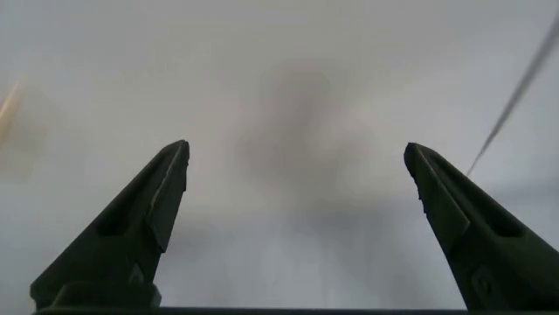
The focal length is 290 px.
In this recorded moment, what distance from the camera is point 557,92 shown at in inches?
8.69
